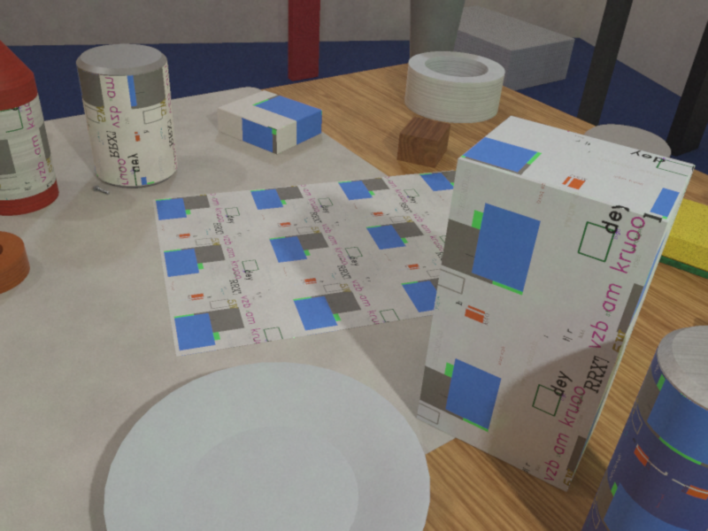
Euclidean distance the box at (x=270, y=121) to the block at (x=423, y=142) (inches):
6.2
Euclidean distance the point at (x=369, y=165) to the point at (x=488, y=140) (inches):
14.2
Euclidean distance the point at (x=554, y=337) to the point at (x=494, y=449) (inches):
3.5
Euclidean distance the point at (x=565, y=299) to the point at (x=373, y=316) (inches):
7.5
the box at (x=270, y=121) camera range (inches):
26.8
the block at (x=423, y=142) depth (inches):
26.3
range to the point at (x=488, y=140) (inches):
12.6
